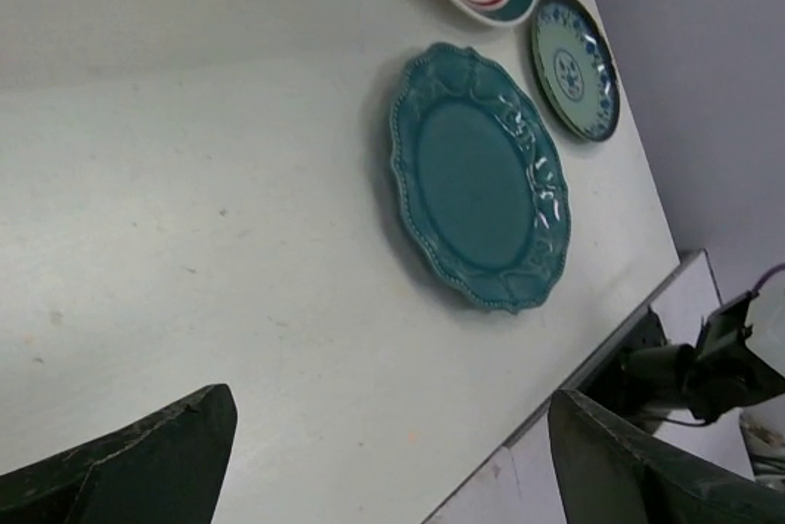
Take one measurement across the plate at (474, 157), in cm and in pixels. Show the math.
Actual span ≈ 19.7 cm
Opposite edges: (453, 46), (504, 307)
Span in the image = sqrt((504 - 453)^2 + (307 - 46)^2) = 266 px
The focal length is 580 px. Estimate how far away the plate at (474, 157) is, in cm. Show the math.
Depth = focal length * actual span / span in the image = 580 * 19.7 / 266 = 43.0 cm
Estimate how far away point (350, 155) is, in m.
0.38
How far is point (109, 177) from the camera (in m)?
0.27
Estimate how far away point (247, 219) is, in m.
0.32
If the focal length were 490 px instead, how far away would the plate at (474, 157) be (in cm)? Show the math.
Depth = focal length * actual span / span in the image = 490 * 19.7 / 266 = 36.3 cm
